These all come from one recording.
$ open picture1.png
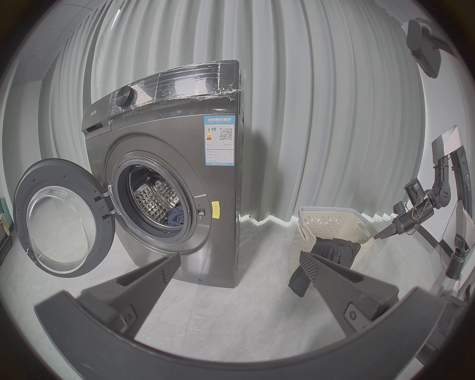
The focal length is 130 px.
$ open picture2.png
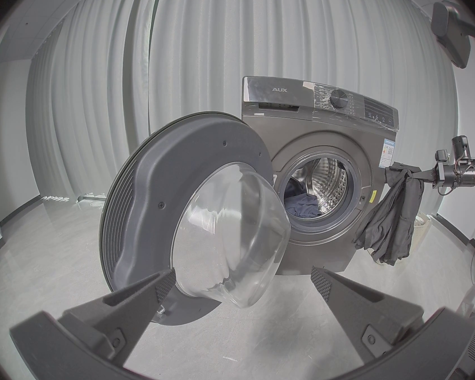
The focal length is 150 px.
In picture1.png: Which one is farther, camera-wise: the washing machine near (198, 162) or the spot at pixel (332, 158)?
The spot at pixel (332, 158).
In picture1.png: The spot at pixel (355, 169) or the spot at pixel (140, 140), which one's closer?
The spot at pixel (140, 140).
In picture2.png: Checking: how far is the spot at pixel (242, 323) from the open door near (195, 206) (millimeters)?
579 millimeters.
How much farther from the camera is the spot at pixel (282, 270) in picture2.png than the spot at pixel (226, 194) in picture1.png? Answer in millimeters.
322 millimeters.
